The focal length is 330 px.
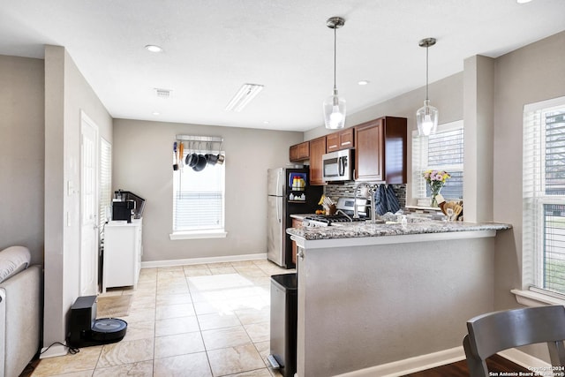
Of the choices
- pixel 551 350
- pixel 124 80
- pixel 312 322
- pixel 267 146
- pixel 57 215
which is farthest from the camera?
pixel 267 146

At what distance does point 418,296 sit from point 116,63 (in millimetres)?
3188

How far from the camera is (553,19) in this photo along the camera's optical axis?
2148 millimetres

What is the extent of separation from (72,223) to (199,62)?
178 centimetres

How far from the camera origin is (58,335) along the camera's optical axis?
2635 mm

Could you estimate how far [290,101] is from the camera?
420 centimetres

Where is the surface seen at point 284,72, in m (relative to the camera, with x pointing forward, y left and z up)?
(3.17, -0.02, 1.11)

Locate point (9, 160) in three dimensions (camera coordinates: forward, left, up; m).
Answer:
(2.73, 2.26, 0.23)

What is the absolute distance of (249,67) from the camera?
9.99ft

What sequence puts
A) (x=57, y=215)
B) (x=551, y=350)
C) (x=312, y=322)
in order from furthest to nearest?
(x=57, y=215) → (x=312, y=322) → (x=551, y=350)

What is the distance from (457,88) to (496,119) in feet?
1.81

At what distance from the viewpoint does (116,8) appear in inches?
80.3

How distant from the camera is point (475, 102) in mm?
2734

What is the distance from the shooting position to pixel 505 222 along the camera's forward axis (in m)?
2.68

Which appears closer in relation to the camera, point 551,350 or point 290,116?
point 551,350

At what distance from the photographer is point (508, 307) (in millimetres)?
2650

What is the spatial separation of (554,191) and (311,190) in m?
3.63

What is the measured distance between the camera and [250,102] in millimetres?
4277

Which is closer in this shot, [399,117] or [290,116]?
[399,117]

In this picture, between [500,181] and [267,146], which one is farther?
[267,146]

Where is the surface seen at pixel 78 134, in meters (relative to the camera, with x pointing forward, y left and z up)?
(3.02, 1.87, 0.49)

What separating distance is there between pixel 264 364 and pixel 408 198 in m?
2.34

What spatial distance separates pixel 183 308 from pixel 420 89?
3553 millimetres
